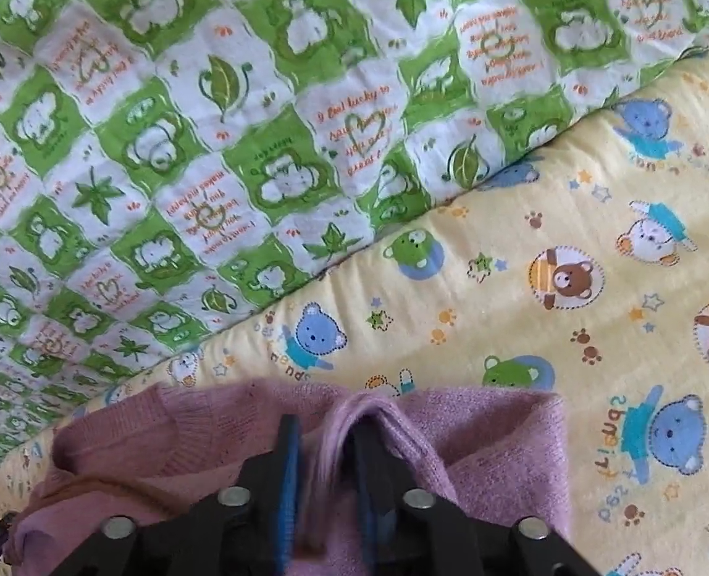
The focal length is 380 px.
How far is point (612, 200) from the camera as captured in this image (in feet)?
0.436

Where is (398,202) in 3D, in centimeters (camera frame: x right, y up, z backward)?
(2.1, 4.0, -17.4)

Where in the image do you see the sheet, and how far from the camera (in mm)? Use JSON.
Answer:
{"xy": [637, 291], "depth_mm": 119}

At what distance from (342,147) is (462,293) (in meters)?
0.079

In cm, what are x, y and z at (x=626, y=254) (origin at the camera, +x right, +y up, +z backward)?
(11.3, 1.7, -12.7)

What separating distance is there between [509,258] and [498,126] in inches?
2.31

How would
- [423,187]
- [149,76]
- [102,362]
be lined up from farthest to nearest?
1. [102,362]
2. [423,187]
3. [149,76]

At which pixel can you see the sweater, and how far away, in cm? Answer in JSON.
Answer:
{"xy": [501, 452], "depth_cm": 10.1}

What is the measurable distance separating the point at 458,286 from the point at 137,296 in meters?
0.169

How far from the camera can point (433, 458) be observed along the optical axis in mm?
103

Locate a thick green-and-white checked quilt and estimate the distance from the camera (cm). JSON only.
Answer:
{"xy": [204, 137], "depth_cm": 14.0}

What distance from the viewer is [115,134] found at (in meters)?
0.129

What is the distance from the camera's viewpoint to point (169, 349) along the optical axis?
0.758ft

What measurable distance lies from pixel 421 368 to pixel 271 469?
3.37 inches

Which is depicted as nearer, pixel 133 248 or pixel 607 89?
pixel 607 89

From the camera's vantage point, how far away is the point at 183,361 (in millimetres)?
222

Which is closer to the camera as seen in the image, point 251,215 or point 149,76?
point 149,76

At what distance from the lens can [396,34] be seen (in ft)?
0.389

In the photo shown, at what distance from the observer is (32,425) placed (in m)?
0.293

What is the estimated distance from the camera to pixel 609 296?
12.4 cm
